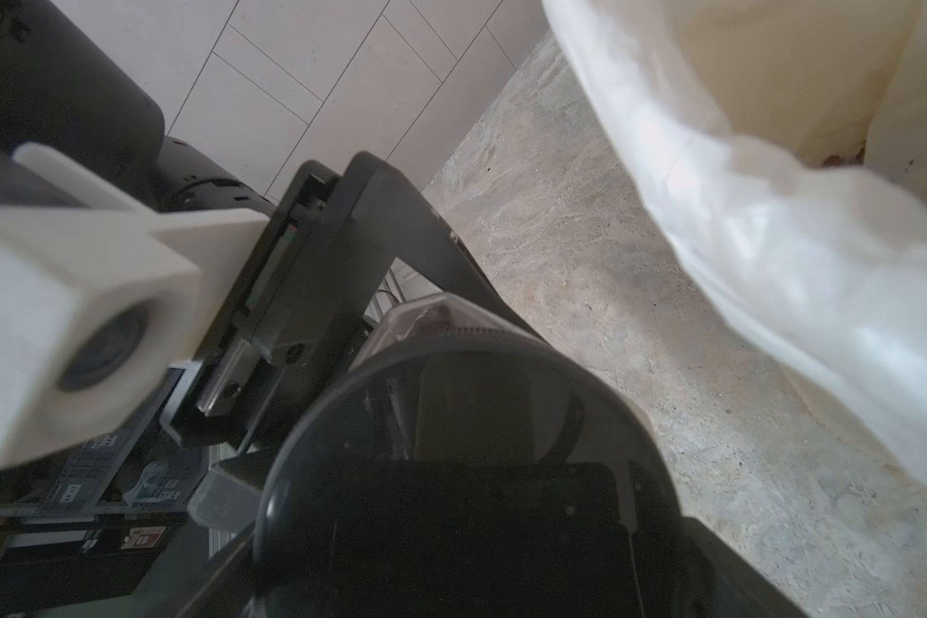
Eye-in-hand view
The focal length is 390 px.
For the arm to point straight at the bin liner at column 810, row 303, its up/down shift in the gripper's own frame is 0.068 m up.
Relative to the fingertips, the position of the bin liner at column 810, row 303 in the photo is higher.
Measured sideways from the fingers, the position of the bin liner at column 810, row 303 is 0.039 m right.
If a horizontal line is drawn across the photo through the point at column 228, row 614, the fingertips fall above it.
